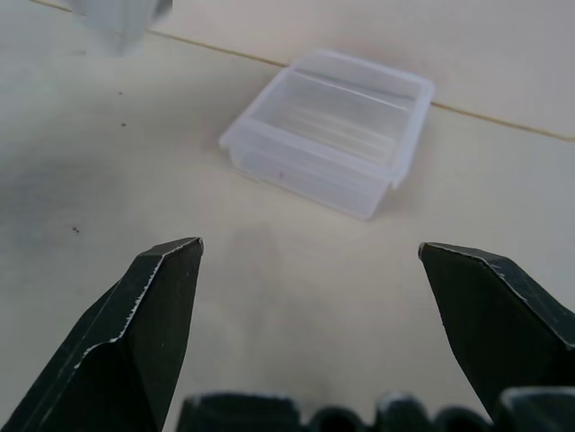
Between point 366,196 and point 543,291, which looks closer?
point 543,291

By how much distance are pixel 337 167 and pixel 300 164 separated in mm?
21

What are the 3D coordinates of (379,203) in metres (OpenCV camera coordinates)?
(0.057, -0.007, 0.215)

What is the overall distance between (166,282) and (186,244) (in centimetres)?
1.8

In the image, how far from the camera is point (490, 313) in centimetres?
7.2

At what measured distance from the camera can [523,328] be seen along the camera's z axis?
6.4cm

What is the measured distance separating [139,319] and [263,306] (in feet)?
0.354

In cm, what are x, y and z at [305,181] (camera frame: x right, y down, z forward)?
(1.2, -1.9, 20.7)

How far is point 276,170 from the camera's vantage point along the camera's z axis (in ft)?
0.688

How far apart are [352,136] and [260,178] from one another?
0.253 feet

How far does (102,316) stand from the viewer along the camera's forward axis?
61mm

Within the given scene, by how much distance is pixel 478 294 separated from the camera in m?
0.075

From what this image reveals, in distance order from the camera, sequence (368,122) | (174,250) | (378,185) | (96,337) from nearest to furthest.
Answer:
(96,337) < (174,250) < (378,185) < (368,122)

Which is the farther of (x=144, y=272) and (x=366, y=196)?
(x=366, y=196)

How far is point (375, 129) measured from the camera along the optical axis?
25.7 centimetres

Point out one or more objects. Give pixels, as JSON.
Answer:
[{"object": "clear box", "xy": [328, 139]}]

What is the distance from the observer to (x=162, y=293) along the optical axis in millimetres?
71

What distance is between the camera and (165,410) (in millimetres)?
71
